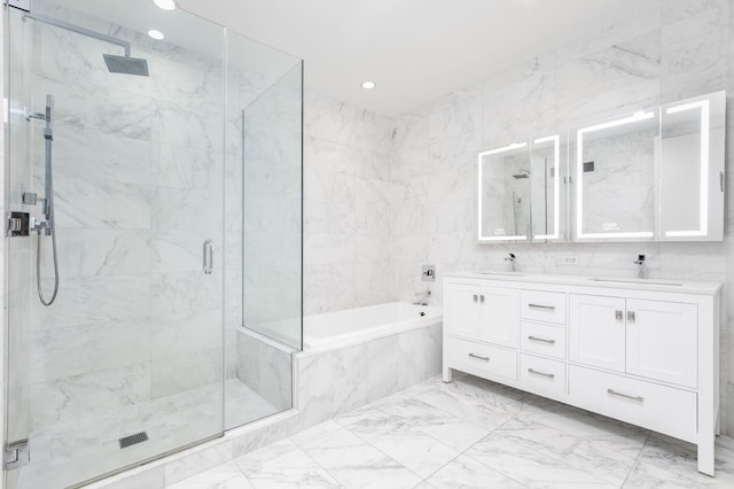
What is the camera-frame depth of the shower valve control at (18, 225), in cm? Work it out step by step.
Edges: (18, 211), (18, 236)
Actual size across the line of sight ~ 10.0 cm
Size in the image = 236 - 211 = 25 px
Focal length ~ 350 px
Distance from the camera = focal length * actual size / size in the image = 350 * 10.0 / 25 = 140.0 cm
